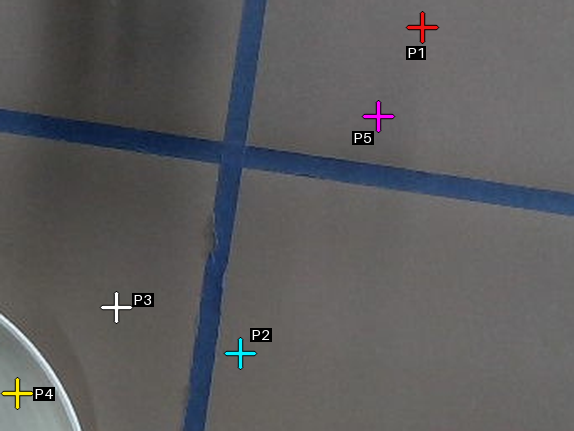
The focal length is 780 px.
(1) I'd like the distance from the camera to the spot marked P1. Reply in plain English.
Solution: The spot marked P1 sits about 37.5 centimetres away.
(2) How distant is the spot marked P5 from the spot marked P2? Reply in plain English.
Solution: roughly 12.5 centimetres
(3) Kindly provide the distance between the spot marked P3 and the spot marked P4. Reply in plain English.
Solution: Somewhere around 5.8 centimetres.
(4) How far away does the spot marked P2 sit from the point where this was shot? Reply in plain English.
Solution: Roughly 35.1 centimetres.
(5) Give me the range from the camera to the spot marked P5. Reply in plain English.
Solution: Close to 36.9 centimetres.
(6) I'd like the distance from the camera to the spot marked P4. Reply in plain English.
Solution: 32.6 centimetres or so.
